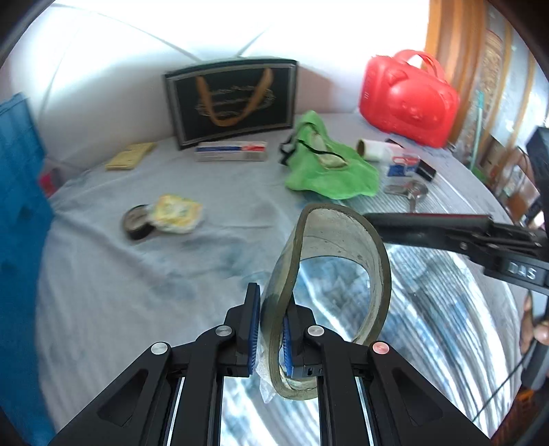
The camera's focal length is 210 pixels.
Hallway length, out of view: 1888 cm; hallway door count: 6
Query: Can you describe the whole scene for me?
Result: A black gripper reaches up from the bottom of the view, with a pale, open ring-shaped object by its fingers and a table with a whitish surface beyond it. Scattered on the table are a dark bag with brown handles, a crumpled green item, a red case with a handle and several smaller things. Another piece of black equipment comes in from the right, near a person's hand.
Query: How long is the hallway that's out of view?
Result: The hallway is 1888 cm long.
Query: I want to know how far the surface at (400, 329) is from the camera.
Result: 19 cm from the camera.
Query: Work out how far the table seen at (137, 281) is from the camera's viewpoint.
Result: Its depth is about 22 cm.
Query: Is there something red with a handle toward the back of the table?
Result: Yes, there is.
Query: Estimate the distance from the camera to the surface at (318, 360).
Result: The surface at (318, 360) sits about 6 cm away.
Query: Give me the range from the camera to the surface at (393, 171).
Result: I'd say 35 cm.
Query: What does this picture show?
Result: A two-pronged black gripper and a pale ring-shaped object appear in front of a white-covered table with various items on it, including a red case and a green bag or cloth.
